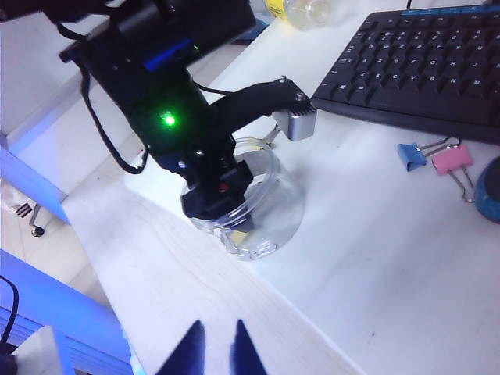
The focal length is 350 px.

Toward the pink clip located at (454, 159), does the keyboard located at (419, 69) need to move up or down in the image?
Down

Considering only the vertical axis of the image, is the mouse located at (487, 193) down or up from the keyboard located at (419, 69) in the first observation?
Down

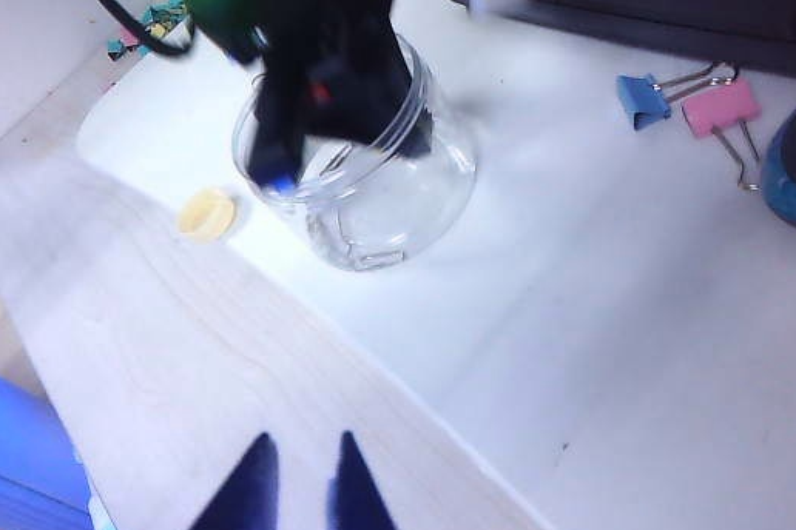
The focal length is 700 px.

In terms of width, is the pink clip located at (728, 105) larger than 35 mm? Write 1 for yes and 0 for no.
0

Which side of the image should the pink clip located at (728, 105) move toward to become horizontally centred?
Left

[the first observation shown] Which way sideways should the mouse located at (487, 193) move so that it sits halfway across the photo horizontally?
Left

